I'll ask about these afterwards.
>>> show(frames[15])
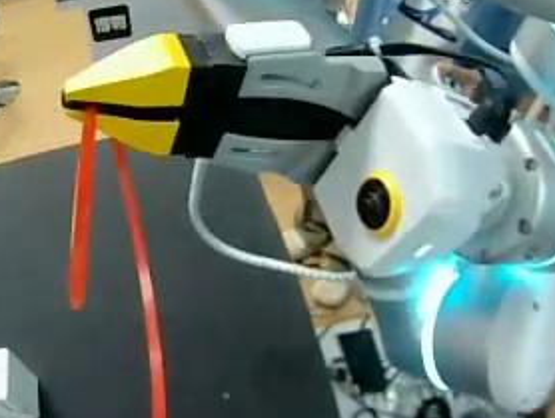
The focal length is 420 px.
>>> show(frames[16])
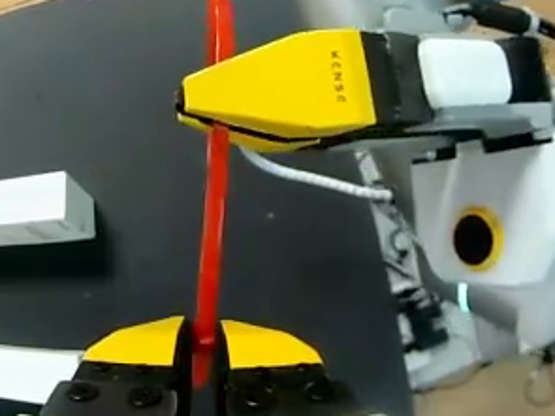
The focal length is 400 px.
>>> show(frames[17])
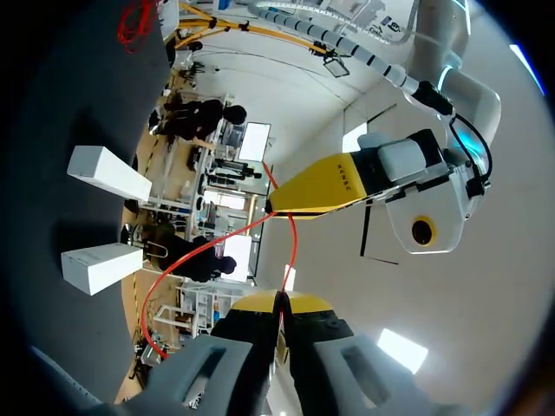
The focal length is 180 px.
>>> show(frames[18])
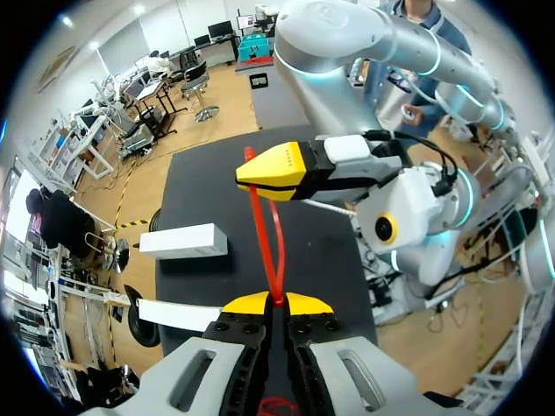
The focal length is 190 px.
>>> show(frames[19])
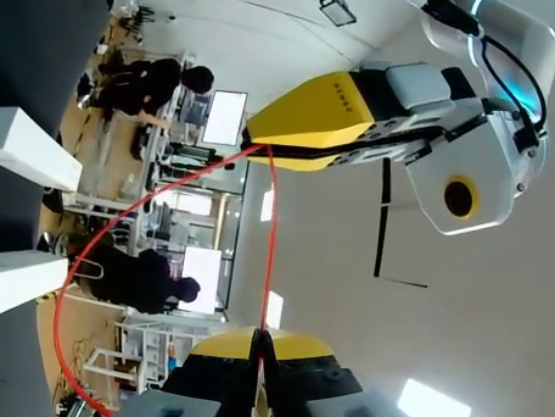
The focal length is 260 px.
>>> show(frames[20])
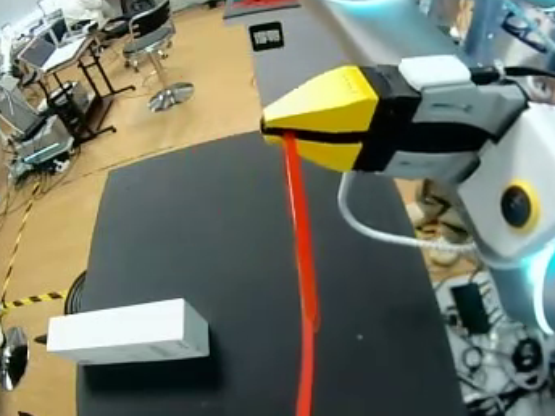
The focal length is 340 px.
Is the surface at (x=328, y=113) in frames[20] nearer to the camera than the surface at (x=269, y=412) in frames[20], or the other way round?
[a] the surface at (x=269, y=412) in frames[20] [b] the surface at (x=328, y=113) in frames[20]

b

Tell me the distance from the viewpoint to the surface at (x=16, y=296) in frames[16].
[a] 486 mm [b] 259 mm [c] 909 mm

a

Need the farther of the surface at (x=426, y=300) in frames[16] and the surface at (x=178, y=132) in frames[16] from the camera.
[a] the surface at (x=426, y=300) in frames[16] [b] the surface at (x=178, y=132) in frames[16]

a

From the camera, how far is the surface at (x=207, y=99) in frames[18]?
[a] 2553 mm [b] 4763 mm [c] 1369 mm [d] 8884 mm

a

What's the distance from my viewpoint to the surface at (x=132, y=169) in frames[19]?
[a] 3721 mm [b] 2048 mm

a

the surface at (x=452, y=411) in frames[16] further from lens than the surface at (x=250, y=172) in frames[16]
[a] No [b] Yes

b

